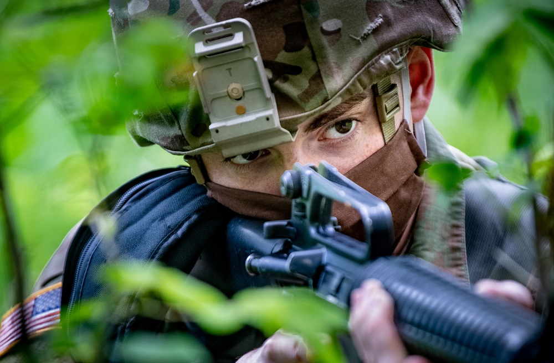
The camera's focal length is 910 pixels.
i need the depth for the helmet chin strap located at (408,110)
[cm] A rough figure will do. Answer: 60 cm
